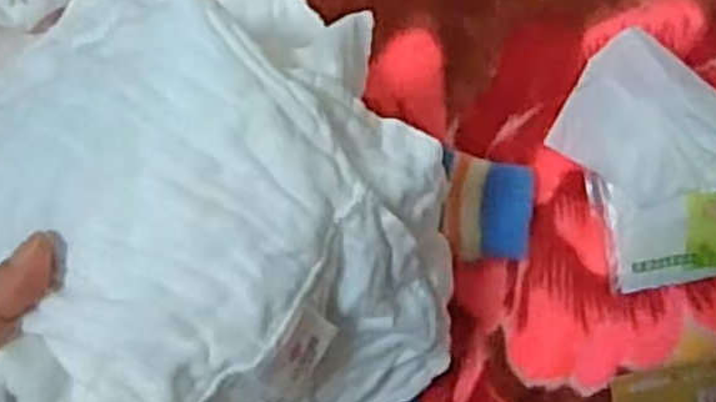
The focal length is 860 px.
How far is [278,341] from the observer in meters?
0.29

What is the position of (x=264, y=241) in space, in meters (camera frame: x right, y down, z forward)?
(-0.031, 0.014, 0.284)

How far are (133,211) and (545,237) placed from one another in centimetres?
27.5

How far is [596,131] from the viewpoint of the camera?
480 millimetres

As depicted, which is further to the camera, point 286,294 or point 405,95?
point 405,95

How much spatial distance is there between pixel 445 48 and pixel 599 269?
0.498ft

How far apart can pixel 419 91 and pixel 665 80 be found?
0.13 meters

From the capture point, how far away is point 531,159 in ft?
1.59

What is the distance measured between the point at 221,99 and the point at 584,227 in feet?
0.88

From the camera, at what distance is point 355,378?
36.8 cm

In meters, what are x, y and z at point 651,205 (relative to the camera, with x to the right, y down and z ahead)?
(0.161, 0.003, 0.474)

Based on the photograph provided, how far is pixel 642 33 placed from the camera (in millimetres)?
477

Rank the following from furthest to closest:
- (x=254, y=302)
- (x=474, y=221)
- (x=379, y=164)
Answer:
(x=474, y=221)
(x=379, y=164)
(x=254, y=302)

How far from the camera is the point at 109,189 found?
0.28m

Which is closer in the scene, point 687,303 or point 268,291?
point 268,291

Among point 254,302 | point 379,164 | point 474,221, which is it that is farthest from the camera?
point 474,221

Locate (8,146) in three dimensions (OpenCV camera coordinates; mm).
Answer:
(-119, -18, 296)

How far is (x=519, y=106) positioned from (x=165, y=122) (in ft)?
0.81

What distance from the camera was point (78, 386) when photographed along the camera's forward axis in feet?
0.92

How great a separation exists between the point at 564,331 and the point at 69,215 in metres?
0.30

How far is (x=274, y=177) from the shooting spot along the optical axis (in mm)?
289

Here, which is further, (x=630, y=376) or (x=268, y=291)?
(x=630, y=376)

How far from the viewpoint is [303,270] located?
294mm
